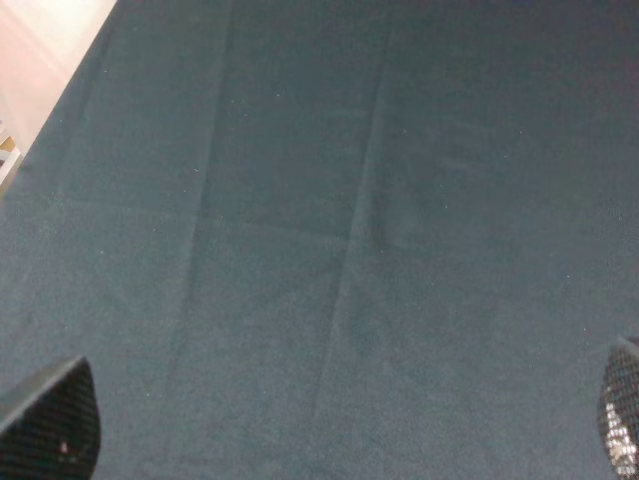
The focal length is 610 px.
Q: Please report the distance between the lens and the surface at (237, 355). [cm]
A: 36.1 centimetres
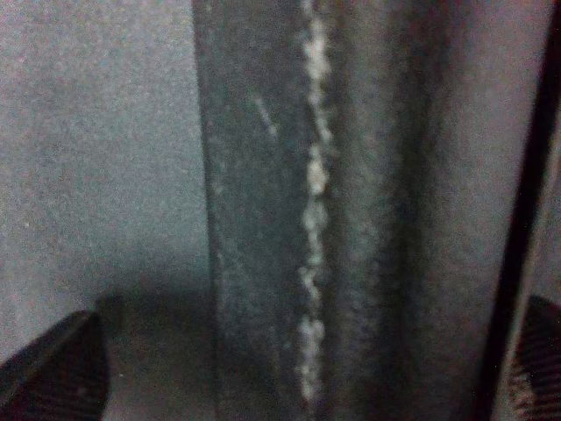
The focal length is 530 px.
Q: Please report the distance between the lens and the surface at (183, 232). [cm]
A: 12.4 centimetres
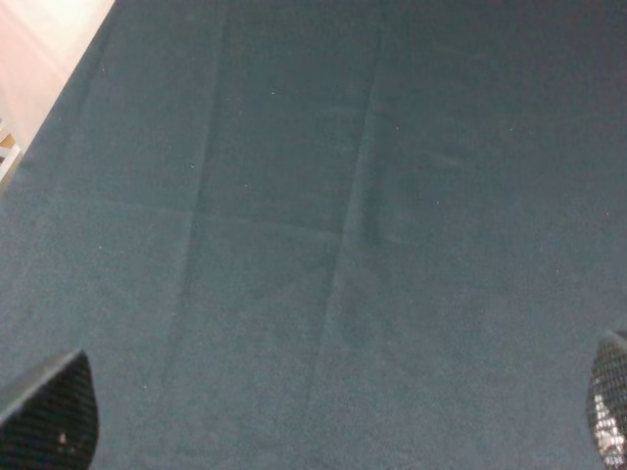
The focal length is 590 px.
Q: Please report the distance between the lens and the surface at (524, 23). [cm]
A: 53.0 centimetres
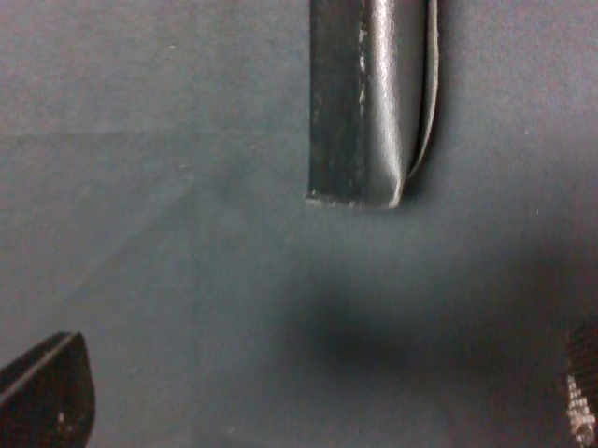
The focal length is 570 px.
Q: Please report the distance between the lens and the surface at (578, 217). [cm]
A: 27.1 centimetres
